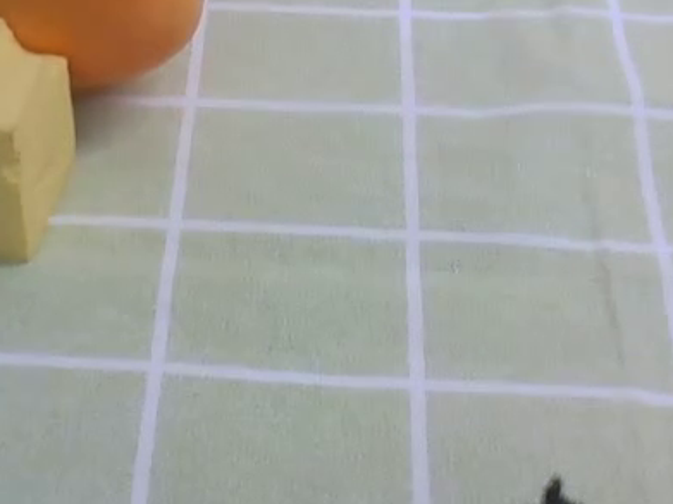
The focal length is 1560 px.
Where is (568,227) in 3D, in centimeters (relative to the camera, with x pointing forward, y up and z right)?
(32.4, 0.5, 4.6)

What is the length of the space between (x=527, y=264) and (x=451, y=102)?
0.051 metres

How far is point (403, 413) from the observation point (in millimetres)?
287

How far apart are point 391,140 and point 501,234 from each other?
1.40 inches

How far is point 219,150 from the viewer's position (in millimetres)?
336

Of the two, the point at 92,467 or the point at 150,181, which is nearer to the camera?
the point at 92,467

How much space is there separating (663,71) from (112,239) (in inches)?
5.21

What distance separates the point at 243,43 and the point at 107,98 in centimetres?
3.7

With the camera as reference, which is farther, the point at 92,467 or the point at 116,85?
the point at 116,85

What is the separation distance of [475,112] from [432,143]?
0.015 meters

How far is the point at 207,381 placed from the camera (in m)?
0.289

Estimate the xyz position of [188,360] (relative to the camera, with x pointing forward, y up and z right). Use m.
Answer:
(0.292, -0.020, -0.028)

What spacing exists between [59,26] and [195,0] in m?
0.031

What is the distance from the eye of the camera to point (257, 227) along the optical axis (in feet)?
1.048

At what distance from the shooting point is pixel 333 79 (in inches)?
13.99

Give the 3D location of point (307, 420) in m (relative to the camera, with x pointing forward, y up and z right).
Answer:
(0.284, -0.031, -0.005)

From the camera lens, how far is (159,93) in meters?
0.348

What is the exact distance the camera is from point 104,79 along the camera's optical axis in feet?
1.073

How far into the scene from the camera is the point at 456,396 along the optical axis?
0.953 feet

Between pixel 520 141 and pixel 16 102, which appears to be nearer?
pixel 16 102

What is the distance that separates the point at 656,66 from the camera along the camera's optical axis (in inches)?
14.33
